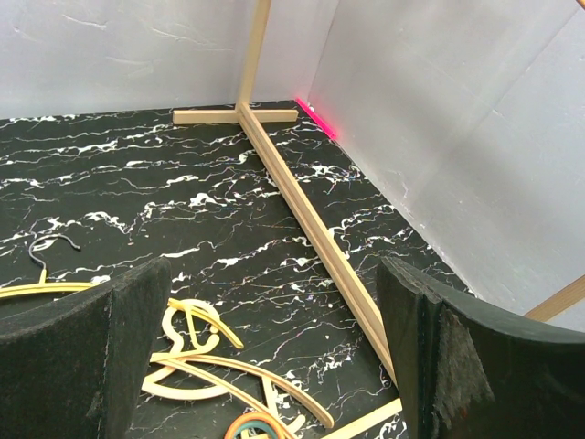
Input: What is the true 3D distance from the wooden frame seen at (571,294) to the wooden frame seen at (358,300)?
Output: Best guess: 26.8 cm.
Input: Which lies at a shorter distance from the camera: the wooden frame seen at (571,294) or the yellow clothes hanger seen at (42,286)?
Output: The wooden frame sits closer.
